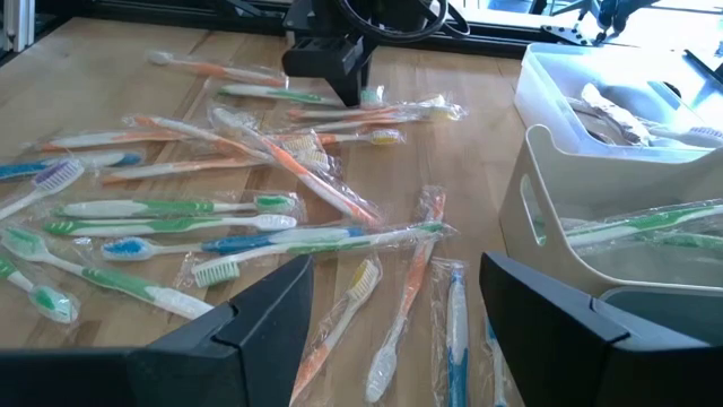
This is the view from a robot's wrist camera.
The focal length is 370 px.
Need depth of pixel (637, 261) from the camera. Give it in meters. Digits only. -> 0.272
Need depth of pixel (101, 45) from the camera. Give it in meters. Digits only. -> 0.458
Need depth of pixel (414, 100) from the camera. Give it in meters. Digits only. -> 0.434
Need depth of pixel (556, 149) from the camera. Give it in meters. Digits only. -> 0.291
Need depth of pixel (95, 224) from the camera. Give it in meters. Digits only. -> 0.273
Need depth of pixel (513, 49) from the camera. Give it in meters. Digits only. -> 0.523
